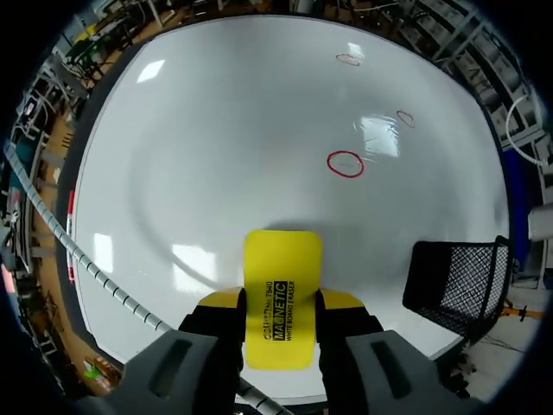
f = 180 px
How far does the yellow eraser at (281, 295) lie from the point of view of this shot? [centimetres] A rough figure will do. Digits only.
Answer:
10
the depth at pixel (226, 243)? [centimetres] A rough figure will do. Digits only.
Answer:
14
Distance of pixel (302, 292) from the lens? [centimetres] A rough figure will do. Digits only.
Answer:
10
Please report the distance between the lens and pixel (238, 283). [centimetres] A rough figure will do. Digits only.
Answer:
14
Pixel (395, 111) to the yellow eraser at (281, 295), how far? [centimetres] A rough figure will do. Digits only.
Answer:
23
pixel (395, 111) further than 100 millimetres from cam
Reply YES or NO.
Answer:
YES.
